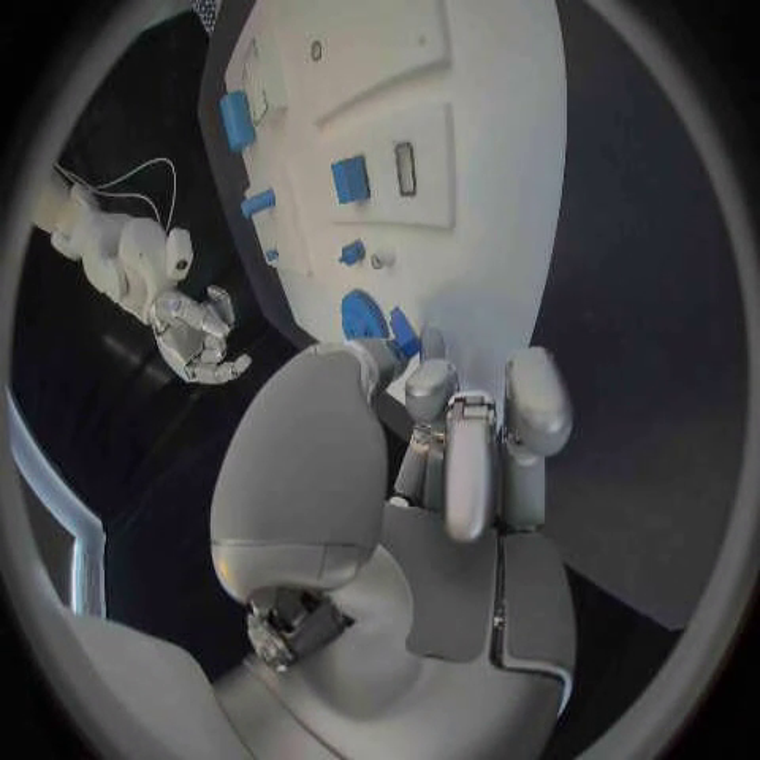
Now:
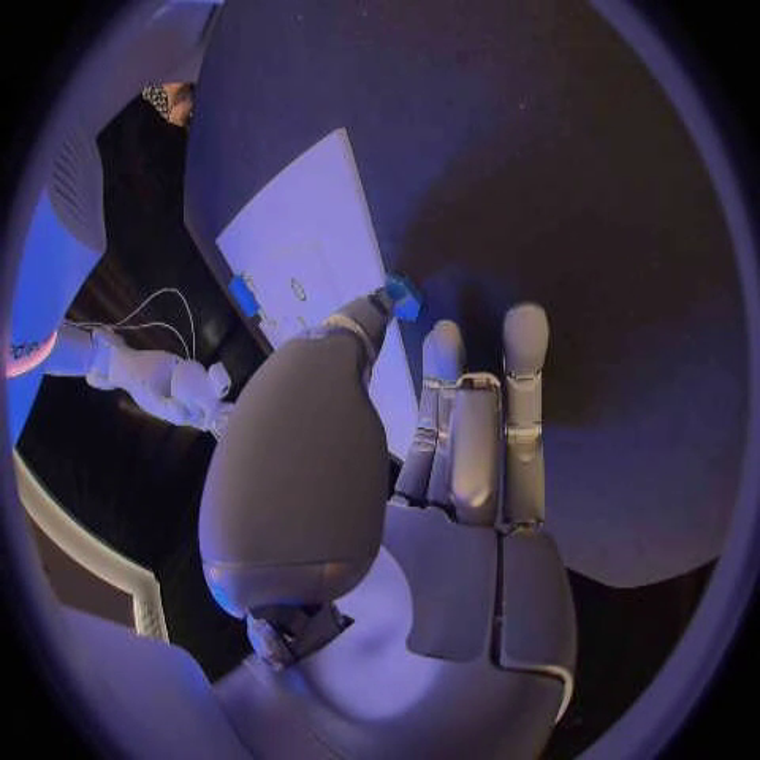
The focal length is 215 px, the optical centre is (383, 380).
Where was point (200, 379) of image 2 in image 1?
[155, 245]
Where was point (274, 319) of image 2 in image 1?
[269, 142]
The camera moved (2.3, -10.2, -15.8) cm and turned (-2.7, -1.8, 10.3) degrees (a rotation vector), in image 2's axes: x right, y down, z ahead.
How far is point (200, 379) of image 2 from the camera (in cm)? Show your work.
In image 1: (155, 245)
Lens distortion: too large to triangulate
Estimated depth ≈ 33.9 cm
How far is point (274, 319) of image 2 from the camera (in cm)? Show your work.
In image 1: (269, 142)
Lens distortion: too large to triangulate
Estimated depth ≈ 30.1 cm
